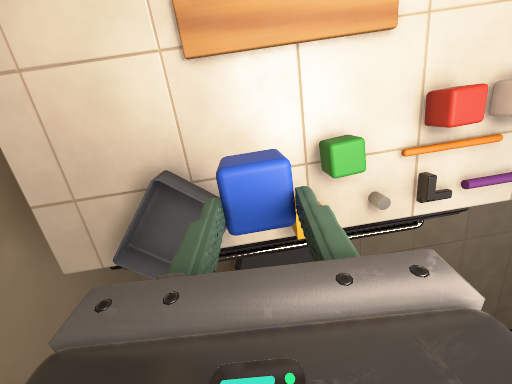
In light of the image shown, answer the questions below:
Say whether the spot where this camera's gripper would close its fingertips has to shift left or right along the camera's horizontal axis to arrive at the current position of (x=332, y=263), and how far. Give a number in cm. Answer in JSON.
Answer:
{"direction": "right", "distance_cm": 2.1}

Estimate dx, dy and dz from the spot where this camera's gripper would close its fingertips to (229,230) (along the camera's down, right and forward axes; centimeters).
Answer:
(1.8, -2.0, -0.1)

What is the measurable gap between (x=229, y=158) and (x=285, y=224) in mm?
64

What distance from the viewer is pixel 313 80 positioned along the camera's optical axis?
331 millimetres

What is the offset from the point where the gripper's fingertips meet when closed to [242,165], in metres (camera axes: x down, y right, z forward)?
(-0.026, -0.011, -0.013)

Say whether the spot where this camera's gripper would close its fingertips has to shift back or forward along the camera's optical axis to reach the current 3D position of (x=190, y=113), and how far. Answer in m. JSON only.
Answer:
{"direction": "forward", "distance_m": 0.169}

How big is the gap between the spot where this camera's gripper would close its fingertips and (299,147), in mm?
220

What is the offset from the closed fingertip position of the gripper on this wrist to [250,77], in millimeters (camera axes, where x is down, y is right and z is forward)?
(-166, -10, 160)

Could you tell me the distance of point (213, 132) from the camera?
344 millimetres

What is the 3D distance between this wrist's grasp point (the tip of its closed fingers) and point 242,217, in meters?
0.01

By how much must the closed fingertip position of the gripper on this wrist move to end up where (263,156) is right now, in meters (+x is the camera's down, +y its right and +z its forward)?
(-0.034, 0.003, 0.002)

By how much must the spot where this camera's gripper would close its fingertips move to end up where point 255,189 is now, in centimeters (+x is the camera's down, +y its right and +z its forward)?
(-1.0, -0.3, -1.1)

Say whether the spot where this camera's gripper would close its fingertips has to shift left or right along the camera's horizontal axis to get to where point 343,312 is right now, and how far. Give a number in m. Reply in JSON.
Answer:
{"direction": "right", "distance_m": 0.019}

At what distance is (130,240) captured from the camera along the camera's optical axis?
0.38 m

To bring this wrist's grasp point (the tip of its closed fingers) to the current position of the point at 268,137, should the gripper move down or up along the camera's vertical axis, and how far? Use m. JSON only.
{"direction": "up", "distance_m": 0.090}

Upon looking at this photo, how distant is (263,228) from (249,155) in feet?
0.18

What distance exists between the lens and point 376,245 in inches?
59.39

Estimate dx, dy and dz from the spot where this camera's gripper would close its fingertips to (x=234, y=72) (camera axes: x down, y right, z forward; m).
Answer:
(-0.171, -0.031, 0.157)

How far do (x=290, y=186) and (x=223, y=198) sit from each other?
45mm

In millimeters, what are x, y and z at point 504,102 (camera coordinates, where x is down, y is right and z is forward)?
(-128, 355, 338)
